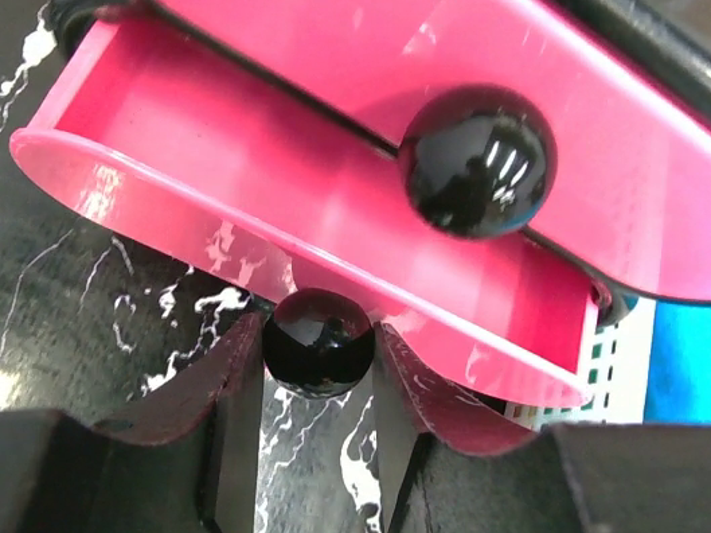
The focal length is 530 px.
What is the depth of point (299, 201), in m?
0.171
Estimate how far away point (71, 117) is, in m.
0.130
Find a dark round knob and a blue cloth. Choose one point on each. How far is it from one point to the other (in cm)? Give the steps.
Dark round knob: at (317, 335), depth ≈ 12.8 cm
Blue cloth: at (702, 381), depth ≈ 20.3 cm
Offset in the image plane ≈ 15.2 cm
Depth offset = 20.3 - 12.8 = 7.5 cm
Straight-line distance = sqrt(offset in the image plane^2 + depth offset^2) = sqrt(15.2^2 + 7.5^2) = 16.9 cm
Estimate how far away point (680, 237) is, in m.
0.122
